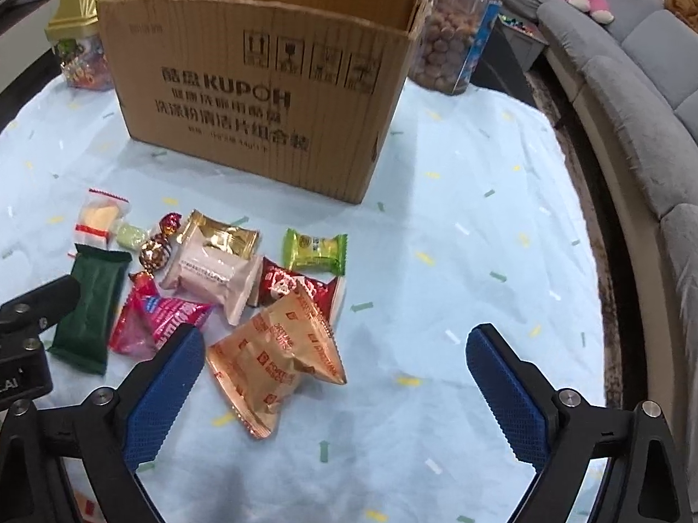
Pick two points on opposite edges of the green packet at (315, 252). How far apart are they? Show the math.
True span: about 4.5 cm
Opposite edges: (283, 249), (346, 255)
Span in the image = sqrt((346 - 283)^2 + (255 - 249)^2) = 63 px
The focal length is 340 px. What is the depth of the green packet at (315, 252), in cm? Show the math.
Distance = focal length * true span / span in the image = 340 * 4.5 / 63 = 24.3 cm
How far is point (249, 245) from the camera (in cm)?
23.6
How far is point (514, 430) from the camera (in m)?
0.07
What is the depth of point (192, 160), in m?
0.28
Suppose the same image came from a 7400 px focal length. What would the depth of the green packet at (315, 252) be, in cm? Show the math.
Distance = focal length * true span / span in the image = 7400 * 4.5 / 63 = 528.6 cm
